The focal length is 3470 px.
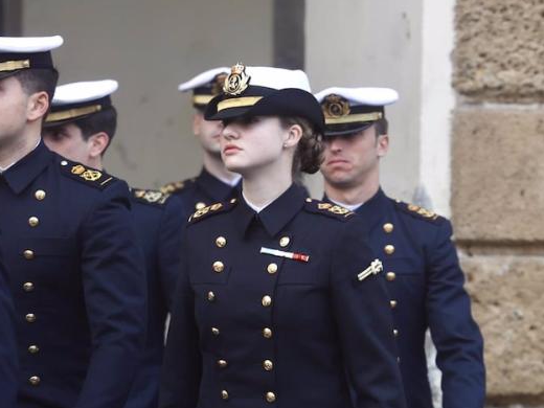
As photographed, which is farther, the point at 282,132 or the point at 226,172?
the point at 226,172

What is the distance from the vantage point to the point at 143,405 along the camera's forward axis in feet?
32.5

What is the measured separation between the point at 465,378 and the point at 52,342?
156cm

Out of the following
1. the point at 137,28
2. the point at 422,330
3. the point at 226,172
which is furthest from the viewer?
the point at 137,28

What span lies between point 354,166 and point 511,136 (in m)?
1.71

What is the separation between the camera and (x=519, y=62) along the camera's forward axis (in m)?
11.9

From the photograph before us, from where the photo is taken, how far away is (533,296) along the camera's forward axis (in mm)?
11914

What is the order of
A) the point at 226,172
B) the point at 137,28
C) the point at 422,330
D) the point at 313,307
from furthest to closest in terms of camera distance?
the point at 137,28 → the point at 226,172 → the point at 422,330 → the point at 313,307

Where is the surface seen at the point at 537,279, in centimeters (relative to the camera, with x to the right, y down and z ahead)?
(91, 26, 1191)

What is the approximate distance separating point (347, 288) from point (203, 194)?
13.0 feet

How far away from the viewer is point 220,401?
8.08m

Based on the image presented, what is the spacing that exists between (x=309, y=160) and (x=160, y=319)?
6.65 ft

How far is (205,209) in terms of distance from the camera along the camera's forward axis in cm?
852

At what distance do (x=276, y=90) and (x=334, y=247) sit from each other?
0.43 meters

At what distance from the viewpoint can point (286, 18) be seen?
14324 millimetres

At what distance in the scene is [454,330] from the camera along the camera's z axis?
9.72 m

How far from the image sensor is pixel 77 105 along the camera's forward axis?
10.7 m

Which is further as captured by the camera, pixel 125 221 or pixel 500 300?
pixel 500 300

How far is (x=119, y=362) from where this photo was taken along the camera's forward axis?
816 cm

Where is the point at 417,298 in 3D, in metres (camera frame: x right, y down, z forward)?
(0.42, 0.27, 9.96)

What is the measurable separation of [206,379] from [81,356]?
539 millimetres

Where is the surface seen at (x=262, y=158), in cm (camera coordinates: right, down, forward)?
(-2, -11, 813)
